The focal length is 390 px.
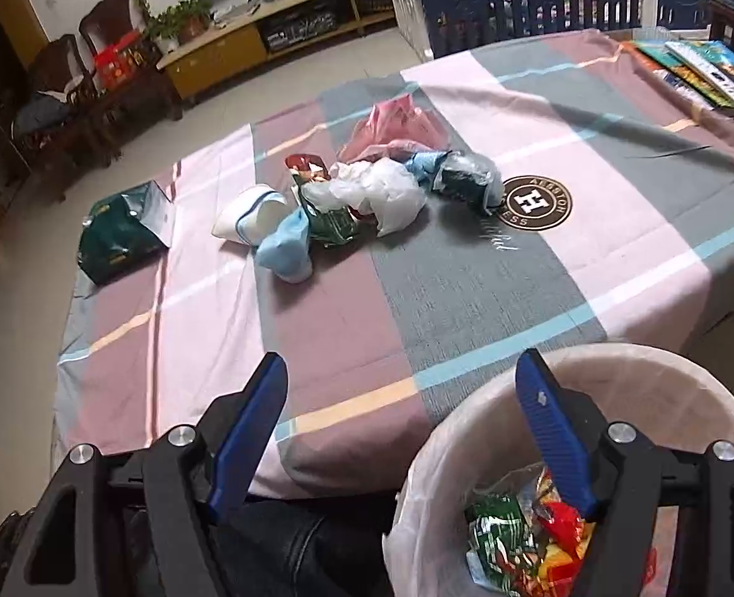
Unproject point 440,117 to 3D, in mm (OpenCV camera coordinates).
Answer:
(96, -242, 475)

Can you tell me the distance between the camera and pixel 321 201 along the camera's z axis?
1.257 ft

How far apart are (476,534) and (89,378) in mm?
479

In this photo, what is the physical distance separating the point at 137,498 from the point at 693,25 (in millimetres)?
2566

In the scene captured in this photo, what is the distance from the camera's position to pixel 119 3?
5.469 ft

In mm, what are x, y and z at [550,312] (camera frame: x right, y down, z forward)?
(149, 14, 292)

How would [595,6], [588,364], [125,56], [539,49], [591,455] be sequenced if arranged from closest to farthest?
[591,455] < [588,364] < [539,49] < [595,6] < [125,56]

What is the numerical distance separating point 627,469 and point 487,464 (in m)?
0.29

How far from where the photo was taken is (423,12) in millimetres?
1223

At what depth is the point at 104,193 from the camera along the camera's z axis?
1.89 meters

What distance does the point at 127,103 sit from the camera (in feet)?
7.20

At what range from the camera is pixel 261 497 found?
303 millimetres

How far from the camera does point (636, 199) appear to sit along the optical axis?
12.54 inches

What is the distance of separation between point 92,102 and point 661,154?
2.81m

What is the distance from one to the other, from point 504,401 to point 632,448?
0.669ft

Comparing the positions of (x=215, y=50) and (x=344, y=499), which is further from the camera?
(x=215, y=50)

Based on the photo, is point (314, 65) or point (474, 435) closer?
point (474, 435)

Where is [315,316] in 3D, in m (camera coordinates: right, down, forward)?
(-0.047, 0.017, 0.358)

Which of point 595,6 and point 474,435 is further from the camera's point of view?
point 595,6

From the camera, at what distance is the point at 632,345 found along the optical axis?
0.24 m

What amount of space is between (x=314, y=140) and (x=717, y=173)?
545 millimetres

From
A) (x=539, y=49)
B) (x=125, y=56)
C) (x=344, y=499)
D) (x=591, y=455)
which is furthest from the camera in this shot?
(x=125, y=56)

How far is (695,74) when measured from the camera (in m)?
0.36
